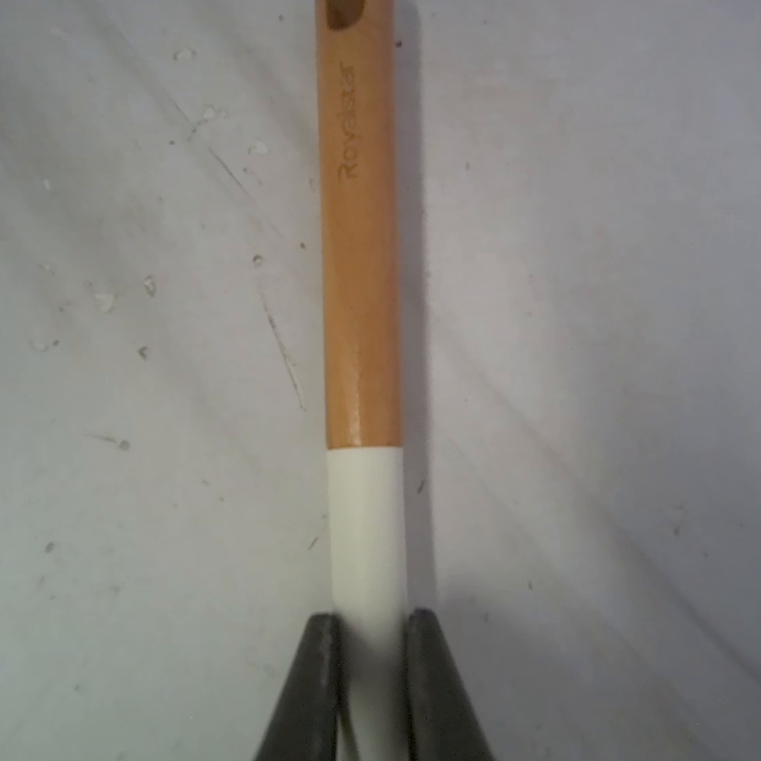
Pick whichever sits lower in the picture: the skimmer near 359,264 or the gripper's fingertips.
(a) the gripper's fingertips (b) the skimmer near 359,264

a

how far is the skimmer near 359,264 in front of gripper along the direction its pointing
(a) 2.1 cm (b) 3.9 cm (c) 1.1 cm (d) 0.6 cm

b

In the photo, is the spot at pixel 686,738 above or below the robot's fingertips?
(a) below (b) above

a

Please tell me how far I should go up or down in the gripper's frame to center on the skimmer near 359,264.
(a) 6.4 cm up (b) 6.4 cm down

a

